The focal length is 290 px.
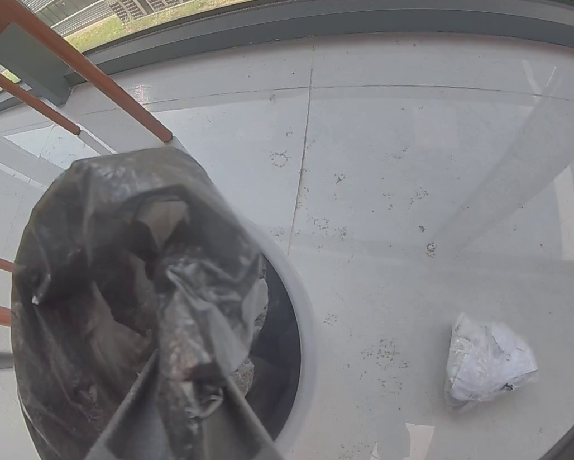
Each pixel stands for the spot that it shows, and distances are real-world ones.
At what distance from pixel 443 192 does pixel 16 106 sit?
151.6 centimetres

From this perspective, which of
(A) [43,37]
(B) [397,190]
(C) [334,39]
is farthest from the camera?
(C) [334,39]

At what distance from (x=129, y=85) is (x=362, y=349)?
78.3 cm

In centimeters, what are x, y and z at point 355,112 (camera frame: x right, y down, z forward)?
(12.4, -19.3, 48.4)

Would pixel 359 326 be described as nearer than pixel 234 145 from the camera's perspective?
Yes

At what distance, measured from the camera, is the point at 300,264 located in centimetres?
43.4

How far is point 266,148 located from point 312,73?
0.597 ft

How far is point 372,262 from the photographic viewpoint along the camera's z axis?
417mm

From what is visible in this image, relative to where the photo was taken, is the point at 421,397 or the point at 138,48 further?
the point at 138,48

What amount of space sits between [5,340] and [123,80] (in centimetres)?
79.4

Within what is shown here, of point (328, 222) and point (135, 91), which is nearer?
point (328, 222)

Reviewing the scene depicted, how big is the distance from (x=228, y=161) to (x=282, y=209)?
137mm

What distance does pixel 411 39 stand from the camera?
1.653 ft

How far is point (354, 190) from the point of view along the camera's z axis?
450mm

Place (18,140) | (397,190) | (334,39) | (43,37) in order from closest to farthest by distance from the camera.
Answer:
(43,37) → (397,190) → (334,39) → (18,140)

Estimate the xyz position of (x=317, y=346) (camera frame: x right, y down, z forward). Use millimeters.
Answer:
(47, 156, 398)

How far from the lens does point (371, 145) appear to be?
18.27 inches

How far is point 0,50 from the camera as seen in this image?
435 mm

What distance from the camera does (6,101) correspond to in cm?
79.3

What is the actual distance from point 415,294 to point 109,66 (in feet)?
2.908

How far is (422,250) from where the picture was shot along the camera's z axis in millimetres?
409

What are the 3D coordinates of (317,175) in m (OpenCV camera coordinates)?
(0.050, -0.084, 0.467)

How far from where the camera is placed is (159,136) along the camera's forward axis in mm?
521
